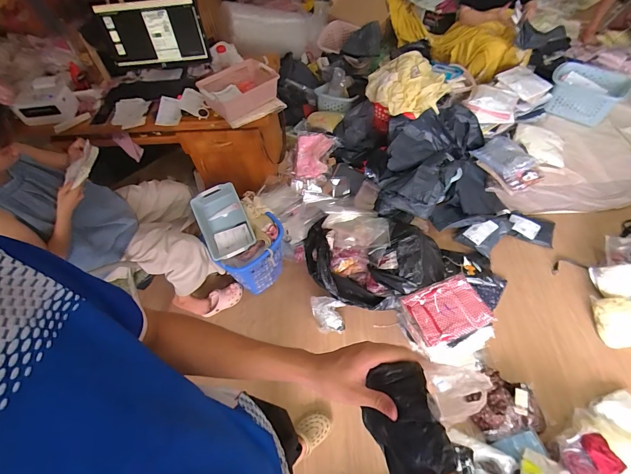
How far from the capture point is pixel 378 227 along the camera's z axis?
150.2cm

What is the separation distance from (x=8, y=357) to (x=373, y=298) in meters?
1.335

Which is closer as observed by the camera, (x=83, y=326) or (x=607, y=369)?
(x=83, y=326)

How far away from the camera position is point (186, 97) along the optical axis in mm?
1421

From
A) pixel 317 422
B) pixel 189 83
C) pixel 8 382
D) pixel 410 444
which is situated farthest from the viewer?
pixel 189 83

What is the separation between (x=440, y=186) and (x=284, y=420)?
4.332ft

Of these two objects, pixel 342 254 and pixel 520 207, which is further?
pixel 520 207

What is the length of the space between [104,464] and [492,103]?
7.577ft

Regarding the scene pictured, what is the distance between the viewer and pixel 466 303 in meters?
1.322

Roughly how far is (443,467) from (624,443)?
4.556 feet

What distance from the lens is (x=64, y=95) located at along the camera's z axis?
1.414 metres

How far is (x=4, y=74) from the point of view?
1477mm

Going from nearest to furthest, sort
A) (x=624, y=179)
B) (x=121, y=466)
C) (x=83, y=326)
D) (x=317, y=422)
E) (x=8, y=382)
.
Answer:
(x=8, y=382) < (x=121, y=466) < (x=83, y=326) < (x=317, y=422) < (x=624, y=179)

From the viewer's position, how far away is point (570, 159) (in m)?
1.994

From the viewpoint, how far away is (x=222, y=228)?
4.841 ft

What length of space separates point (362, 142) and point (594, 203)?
4.372 ft

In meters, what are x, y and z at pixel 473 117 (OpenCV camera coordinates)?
(0.949, -0.721, 1.950)

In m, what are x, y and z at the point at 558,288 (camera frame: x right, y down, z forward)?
(1.168, 0.247, 1.553)

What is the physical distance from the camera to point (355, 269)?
1.553 m

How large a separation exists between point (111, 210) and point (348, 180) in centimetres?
117.2

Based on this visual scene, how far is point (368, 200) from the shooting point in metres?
1.780

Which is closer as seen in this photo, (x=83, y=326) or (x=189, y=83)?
(x=83, y=326)

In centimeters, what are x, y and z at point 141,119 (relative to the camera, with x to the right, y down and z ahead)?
(-76.0, -51.6, 141.7)
